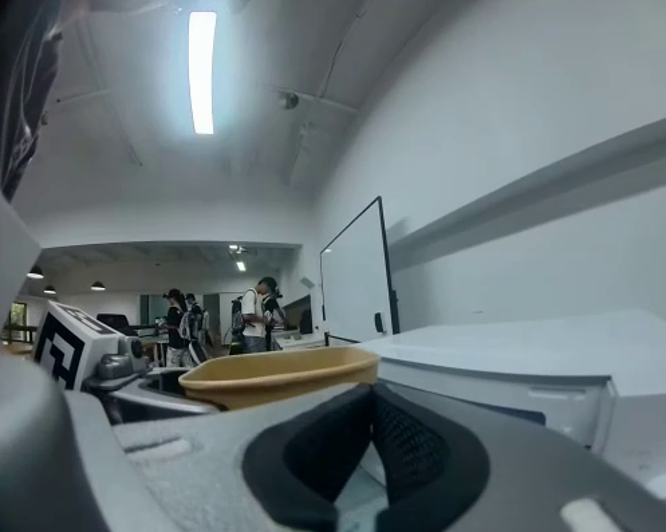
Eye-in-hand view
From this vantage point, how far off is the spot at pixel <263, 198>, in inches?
124.6 in
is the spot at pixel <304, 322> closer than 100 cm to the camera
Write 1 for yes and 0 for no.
0
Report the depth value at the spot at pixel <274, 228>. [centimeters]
312.9 cm
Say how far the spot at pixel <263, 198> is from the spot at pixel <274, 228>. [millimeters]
521 mm
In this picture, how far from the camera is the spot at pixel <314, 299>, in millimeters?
3226 mm
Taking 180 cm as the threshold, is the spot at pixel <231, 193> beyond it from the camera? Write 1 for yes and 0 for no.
1
